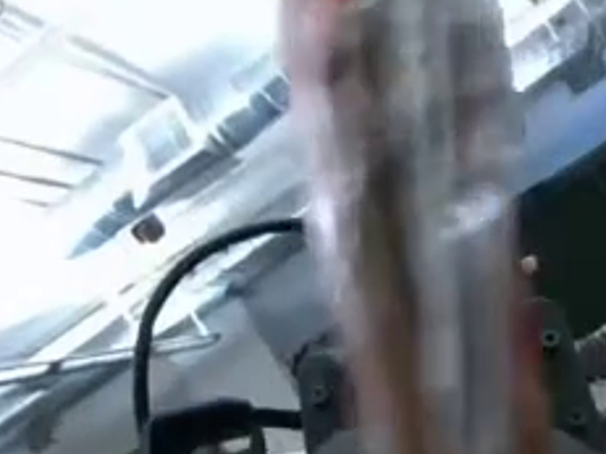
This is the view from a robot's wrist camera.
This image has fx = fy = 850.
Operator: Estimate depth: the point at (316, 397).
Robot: Roughly 234 mm from the viewpoint.
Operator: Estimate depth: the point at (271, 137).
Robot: Roughly 4488 mm from the viewpoint.
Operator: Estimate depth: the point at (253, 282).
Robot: Roughly 4908 mm from the viewpoint.
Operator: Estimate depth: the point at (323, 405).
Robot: Roughly 231 mm from the viewpoint.
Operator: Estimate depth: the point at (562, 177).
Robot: Roughly 4202 mm from the viewpoint.
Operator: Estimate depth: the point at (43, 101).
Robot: Roughly 3669 mm from the viewpoint.
